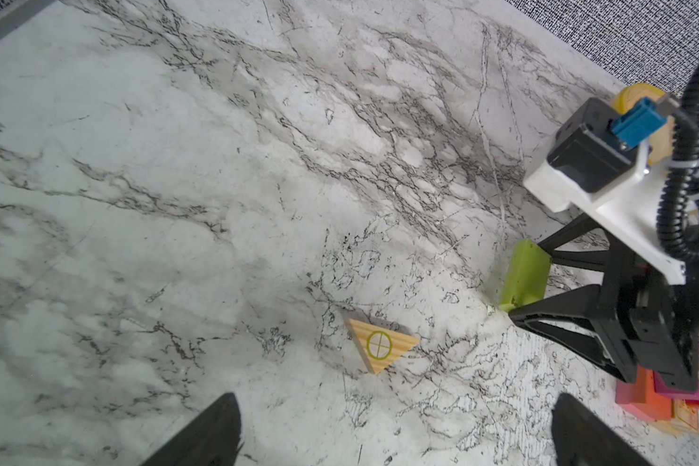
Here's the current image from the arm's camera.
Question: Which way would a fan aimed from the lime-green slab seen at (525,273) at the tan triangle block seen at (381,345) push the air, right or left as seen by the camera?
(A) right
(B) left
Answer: (B) left

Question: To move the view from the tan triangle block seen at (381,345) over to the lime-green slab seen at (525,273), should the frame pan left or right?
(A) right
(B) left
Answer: (A) right

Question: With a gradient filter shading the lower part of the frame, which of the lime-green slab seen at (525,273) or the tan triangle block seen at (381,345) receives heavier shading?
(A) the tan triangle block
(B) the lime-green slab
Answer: (A) the tan triangle block

